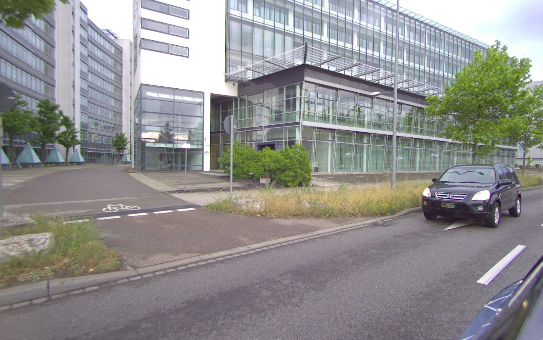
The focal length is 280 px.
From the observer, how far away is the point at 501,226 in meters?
7.27

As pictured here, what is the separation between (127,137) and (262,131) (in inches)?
2170

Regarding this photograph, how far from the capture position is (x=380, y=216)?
8.78m

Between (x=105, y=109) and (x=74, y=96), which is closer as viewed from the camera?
(x=74, y=96)

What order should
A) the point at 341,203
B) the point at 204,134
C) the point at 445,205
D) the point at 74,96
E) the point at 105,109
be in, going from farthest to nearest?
the point at 105,109, the point at 74,96, the point at 204,134, the point at 341,203, the point at 445,205

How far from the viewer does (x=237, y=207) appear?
8706mm

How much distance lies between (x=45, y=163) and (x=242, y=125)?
1248 inches

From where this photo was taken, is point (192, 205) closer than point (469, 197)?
No

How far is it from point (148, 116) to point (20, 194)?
19.9 metres

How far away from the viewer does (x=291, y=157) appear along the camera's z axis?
17.1 metres

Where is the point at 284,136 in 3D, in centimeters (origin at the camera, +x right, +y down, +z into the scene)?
(146, -257, 2486)

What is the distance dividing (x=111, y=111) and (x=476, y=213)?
8647 cm

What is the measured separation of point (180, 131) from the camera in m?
27.0

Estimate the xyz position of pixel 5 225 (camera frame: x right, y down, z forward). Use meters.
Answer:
(-4.55, 0.97, 4.87)

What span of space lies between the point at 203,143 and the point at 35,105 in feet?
94.4

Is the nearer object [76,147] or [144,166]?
[144,166]

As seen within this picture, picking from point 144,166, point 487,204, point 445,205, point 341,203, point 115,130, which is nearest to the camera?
point 487,204

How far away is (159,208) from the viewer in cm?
848

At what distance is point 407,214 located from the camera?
9405 millimetres

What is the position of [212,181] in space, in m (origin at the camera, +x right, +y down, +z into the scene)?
(-3.32, 0.87, 16.84)

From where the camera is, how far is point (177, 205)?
29.9 feet

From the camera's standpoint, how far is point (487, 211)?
7086 millimetres

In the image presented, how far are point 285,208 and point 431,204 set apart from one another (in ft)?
13.5
